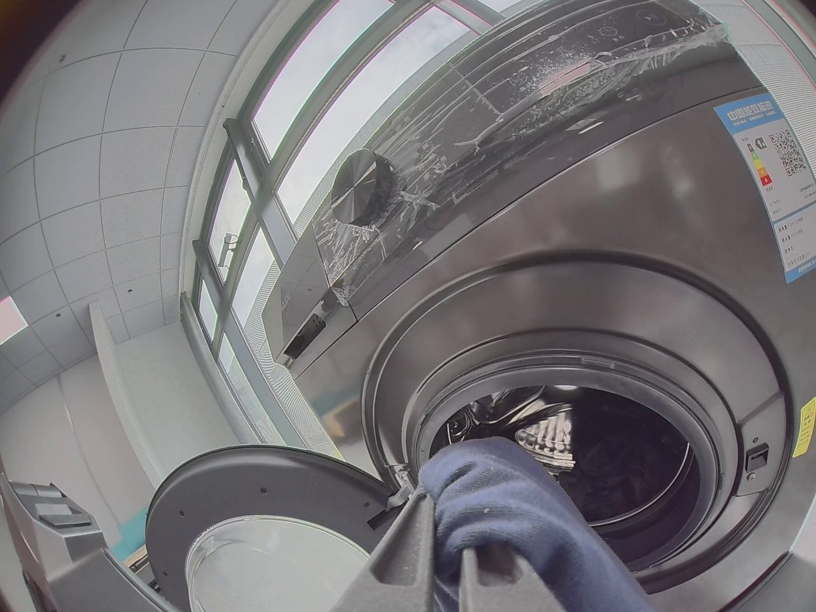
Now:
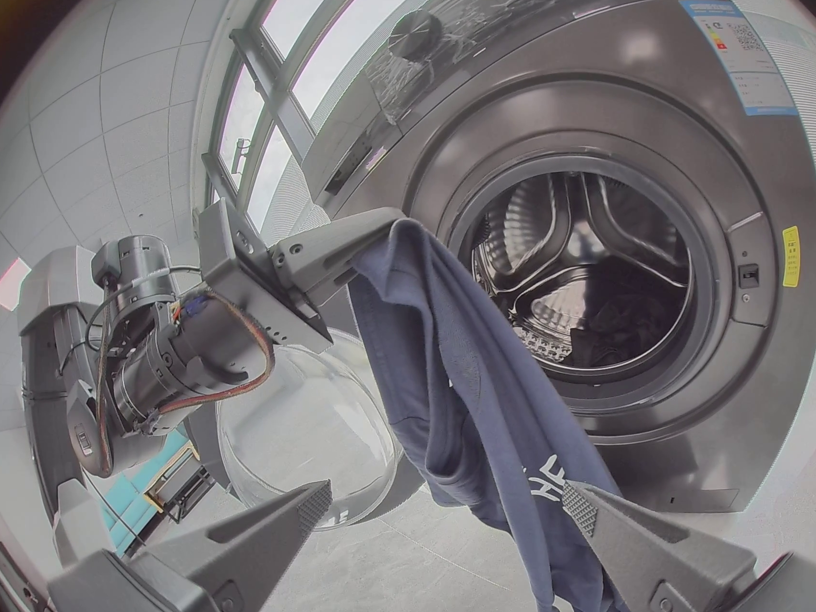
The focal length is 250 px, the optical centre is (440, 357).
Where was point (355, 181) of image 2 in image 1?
[313, 355]
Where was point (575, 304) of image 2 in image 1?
[559, 434]
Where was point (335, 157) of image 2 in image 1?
[290, 325]
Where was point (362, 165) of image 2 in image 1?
[319, 340]
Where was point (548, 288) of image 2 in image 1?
[531, 421]
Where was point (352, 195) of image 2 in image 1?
[311, 367]
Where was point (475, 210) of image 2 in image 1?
[447, 413]
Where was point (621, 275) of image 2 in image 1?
[607, 406]
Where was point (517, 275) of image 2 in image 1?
[498, 410]
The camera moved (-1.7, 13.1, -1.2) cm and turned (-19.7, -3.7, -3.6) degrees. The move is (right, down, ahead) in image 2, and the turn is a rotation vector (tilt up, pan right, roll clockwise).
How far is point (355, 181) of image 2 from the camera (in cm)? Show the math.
Match in image 1: (313, 355)
Lens distortion: too large to triangulate
Depth ≈ 29.2 cm
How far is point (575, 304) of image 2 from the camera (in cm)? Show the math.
Match in image 1: (559, 434)
Lens distortion: too large to triangulate
Depth ≈ 51.4 cm
